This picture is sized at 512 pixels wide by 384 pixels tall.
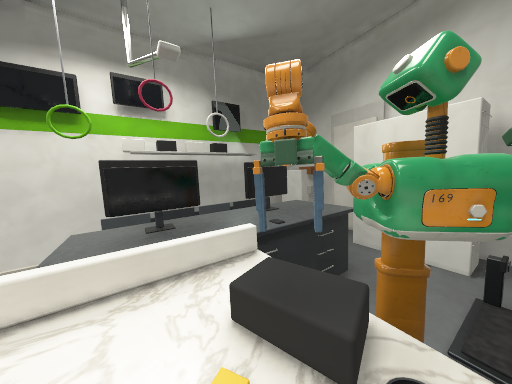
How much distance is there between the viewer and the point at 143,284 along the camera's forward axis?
627 mm

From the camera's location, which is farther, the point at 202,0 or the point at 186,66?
the point at 186,66

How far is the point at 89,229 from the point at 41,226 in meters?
0.502

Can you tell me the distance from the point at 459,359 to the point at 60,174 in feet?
14.412

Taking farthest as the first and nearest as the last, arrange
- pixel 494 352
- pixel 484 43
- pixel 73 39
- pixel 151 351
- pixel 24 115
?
pixel 73 39 > pixel 24 115 > pixel 484 43 > pixel 494 352 > pixel 151 351

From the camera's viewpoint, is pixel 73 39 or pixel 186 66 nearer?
pixel 73 39

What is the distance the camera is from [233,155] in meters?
3.844

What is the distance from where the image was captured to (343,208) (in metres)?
2.105

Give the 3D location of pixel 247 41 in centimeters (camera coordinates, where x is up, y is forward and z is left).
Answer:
(261.1, 327.6, 14.7)

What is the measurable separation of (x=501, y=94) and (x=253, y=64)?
12.199ft

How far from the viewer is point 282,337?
1.229 ft

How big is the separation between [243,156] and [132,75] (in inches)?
91.38

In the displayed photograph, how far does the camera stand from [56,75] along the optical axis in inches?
97.10

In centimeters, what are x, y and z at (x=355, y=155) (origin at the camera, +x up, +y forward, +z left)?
(54.8, 283.6, -149.4)

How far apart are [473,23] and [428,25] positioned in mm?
474

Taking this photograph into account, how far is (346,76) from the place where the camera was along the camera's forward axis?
138.47 inches

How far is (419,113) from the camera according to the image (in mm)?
2174

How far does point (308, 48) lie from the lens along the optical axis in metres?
3.536

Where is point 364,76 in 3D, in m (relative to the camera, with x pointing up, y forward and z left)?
(1.992, 3.257, -1.871)

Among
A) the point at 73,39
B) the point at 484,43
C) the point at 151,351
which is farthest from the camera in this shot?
the point at 73,39

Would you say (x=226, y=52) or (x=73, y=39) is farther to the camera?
(x=226, y=52)

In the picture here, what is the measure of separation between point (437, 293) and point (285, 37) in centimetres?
403.6

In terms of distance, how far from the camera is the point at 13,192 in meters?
2.407
